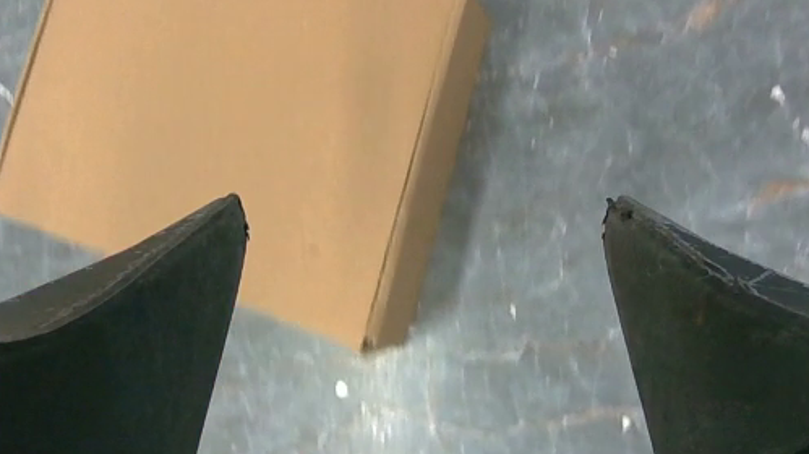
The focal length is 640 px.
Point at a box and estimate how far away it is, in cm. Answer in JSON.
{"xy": [196, 73], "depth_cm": 34.5}
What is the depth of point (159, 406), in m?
0.102
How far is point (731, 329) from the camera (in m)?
0.088
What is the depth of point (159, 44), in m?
0.354
